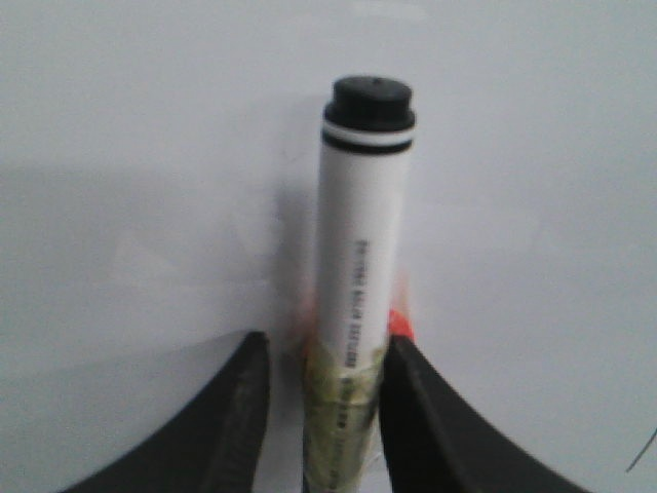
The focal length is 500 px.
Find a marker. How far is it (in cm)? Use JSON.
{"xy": [368, 123], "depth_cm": 7.8}
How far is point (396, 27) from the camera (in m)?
0.087
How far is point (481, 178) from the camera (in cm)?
10.7
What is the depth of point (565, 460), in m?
0.180
